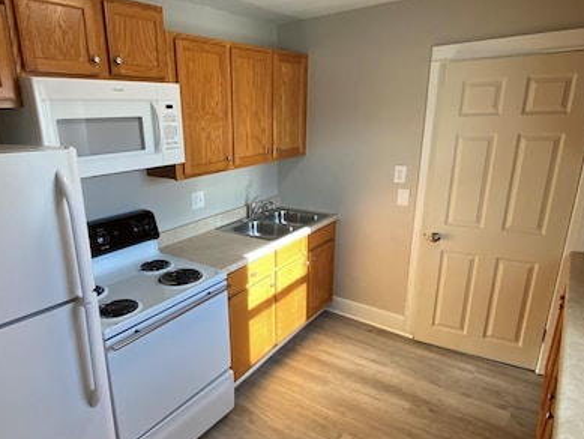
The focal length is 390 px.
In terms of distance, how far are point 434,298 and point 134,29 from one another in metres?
2.64

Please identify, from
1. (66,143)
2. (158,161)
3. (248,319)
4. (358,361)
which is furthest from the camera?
(358,361)

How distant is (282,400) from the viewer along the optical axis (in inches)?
95.1

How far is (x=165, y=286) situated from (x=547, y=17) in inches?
100.0

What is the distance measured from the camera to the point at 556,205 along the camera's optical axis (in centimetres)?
260

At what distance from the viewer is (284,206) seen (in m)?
3.53

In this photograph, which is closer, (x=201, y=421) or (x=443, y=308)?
(x=201, y=421)

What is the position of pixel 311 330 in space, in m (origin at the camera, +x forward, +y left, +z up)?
(3.25, -0.13, -0.92)

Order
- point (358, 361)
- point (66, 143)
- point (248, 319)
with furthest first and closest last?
point (358, 361) > point (248, 319) > point (66, 143)

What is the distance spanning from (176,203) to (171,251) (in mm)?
343

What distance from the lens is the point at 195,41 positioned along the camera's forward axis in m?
2.16

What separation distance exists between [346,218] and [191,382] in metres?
1.86

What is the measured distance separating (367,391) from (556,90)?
2075 mm

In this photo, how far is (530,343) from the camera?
285 centimetres

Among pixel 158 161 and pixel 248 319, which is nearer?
pixel 158 161

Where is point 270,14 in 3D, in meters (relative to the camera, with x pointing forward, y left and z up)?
(2.91, 0.18, 1.48)

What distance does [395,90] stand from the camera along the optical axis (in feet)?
9.50

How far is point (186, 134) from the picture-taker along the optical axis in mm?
2168

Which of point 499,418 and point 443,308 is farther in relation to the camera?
point 443,308

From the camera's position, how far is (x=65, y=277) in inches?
46.7

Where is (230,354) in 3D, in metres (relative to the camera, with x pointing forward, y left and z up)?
(2.24, 0.38, -0.80)

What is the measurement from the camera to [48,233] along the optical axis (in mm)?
1130

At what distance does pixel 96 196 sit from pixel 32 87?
74 centimetres
